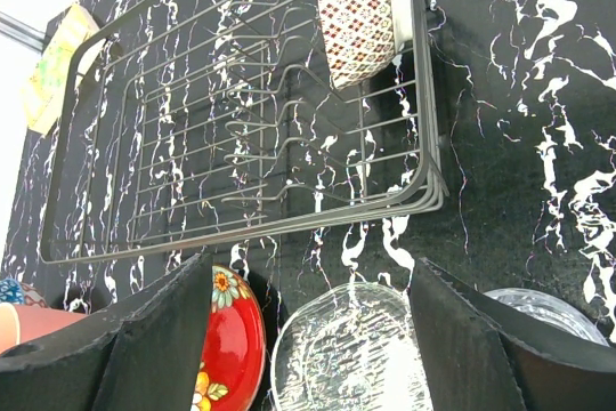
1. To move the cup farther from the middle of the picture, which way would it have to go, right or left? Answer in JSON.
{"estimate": "left"}
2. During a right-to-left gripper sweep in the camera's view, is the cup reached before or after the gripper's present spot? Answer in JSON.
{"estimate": "after"}
